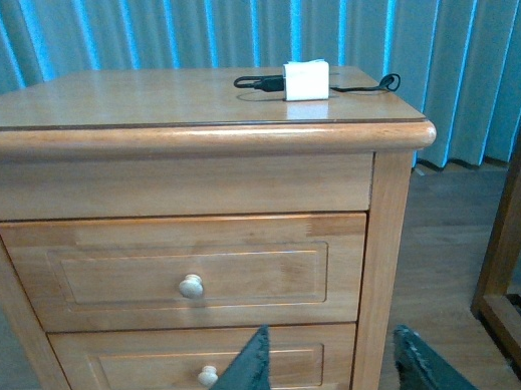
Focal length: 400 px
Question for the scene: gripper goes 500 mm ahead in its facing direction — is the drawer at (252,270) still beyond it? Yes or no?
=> No.
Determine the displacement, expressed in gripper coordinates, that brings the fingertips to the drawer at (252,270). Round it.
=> You'd move 5 cm left, 17 cm down and 28 cm forward.
